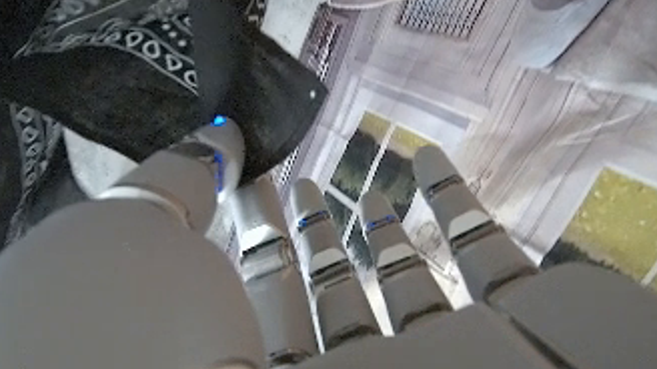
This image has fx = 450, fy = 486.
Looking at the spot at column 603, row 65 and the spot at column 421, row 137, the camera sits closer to the spot at column 603, row 65.
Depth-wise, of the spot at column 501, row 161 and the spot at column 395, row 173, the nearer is the spot at column 501, row 161.
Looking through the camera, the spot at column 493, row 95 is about 56.0 centimetres away.
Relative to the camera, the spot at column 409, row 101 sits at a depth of 65.2 centimetres.
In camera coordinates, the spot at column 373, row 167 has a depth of 67.1 centimetres.
